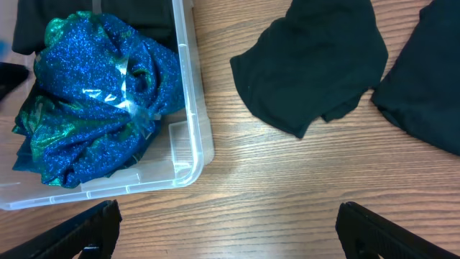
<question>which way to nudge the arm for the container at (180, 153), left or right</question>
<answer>Left</answer>
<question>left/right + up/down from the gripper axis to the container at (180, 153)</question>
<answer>Left by 8.1 centimetres / down by 12.7 centimetres</answer>
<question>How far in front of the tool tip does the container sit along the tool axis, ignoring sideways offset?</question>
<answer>Roughly 26.1 centimetres</answer>
